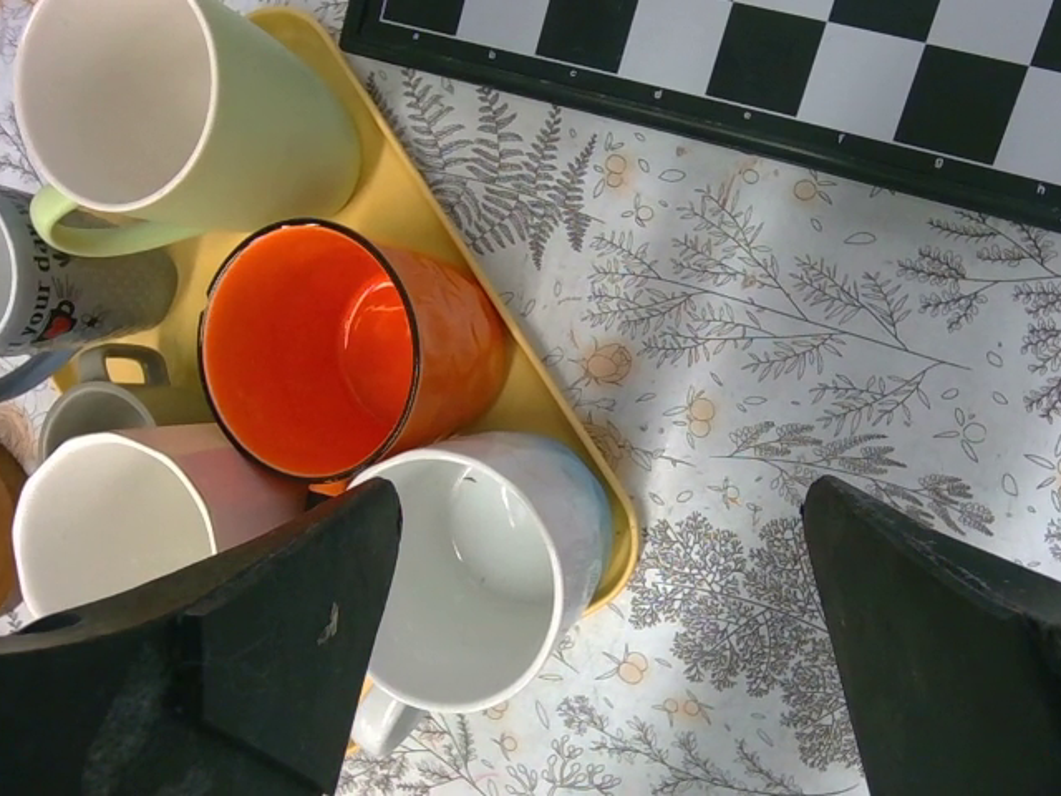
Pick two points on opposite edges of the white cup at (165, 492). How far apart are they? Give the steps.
Actual span ≈ 8.2 cm
Edge pixels: (13, 543), (253, 463)
Apparent span = √((253 − 13)² + (543 − 463)²) = 253 px
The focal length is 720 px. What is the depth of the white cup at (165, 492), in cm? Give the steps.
Depth = focal length × actual span / apparent span = 720 × 8.2 / 253 = 23.3 cm
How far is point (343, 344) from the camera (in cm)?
31.9
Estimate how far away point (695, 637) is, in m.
0.308
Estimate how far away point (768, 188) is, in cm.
28.8
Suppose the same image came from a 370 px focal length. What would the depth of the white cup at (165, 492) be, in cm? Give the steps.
Depth = focal length × actual span / apparent span = 370 × 8.2 / 253 = 12.0 cm
